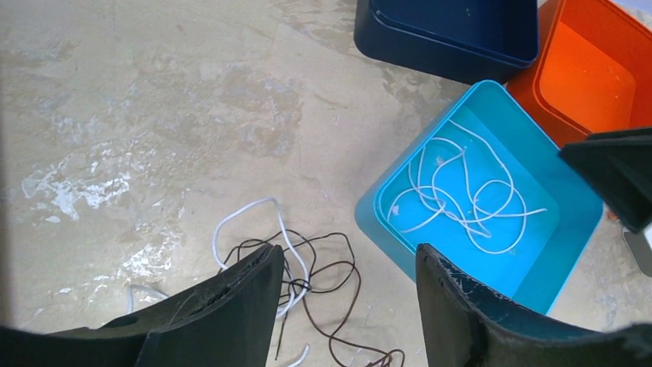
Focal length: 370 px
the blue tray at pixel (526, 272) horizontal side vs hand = right
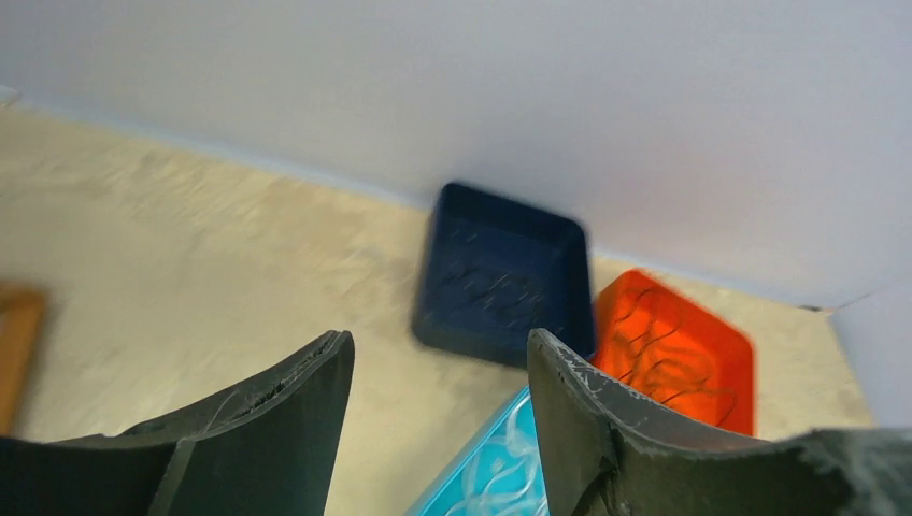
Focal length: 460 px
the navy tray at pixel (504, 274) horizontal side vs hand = right
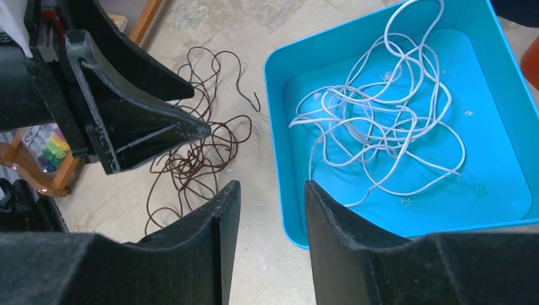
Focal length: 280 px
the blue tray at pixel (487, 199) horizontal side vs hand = right
